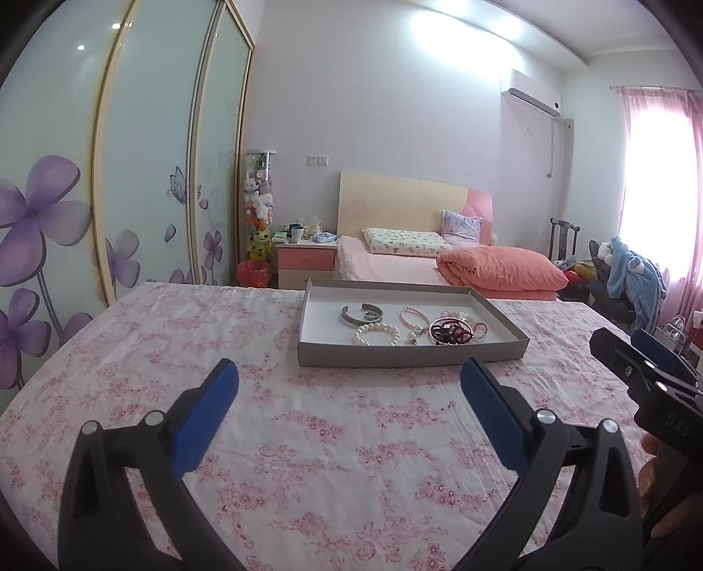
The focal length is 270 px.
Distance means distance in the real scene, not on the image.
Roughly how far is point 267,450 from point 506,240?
3.020 m

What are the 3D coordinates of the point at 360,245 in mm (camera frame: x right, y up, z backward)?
(79, 314, -2057)

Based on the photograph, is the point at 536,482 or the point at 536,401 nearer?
the point at 536,482

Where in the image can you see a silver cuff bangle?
(363, 312)

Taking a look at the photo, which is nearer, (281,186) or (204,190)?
(204,190)

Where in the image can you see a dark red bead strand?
(451,330)

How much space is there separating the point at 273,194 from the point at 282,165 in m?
0.264

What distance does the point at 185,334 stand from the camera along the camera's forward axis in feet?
1.091

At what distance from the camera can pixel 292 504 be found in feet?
0.487

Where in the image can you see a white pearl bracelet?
(377, 334)

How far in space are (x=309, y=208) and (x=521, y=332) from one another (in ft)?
6.983

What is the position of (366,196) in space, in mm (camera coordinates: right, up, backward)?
(139, 763, -2188)

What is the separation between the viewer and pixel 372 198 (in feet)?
7.214

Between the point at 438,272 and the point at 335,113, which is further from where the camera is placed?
the point at 335,113

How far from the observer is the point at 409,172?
2.216 metres

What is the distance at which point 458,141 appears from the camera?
213.2cm

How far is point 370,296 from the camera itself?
497 millimetres

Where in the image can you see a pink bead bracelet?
[413,316]

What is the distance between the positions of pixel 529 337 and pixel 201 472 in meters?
0.513

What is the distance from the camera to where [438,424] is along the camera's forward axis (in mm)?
234

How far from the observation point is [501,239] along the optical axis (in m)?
2.544

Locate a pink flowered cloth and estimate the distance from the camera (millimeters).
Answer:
(308, 439), 211 millimeters

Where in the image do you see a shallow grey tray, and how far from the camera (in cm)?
[409,356], 31.1 cm
